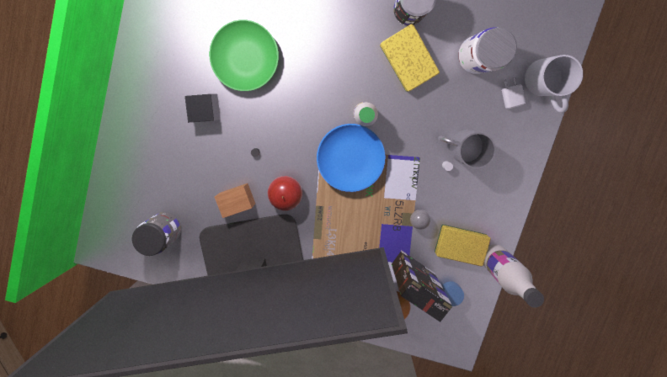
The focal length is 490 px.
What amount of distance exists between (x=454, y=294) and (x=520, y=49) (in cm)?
53.7

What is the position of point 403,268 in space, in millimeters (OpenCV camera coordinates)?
(143, 162, 1006)

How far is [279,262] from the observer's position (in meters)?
1.10

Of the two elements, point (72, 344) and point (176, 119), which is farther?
point (176, 119)

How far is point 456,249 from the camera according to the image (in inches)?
41.83

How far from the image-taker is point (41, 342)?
6.965ft

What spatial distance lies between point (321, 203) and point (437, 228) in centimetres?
26.2

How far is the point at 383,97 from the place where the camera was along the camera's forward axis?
103.7 cm

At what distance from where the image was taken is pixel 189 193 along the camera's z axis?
1.08m

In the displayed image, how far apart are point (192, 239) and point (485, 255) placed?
64.6cm

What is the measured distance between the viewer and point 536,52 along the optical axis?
1.02m

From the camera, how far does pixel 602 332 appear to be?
2071 mm

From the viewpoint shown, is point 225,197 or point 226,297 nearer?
point 226,297

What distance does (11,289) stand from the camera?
91.5 cm

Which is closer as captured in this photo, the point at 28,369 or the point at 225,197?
the point at 28,369

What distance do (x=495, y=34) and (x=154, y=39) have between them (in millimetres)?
682

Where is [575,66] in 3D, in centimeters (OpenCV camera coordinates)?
(46.5, -23.4, 95.0)
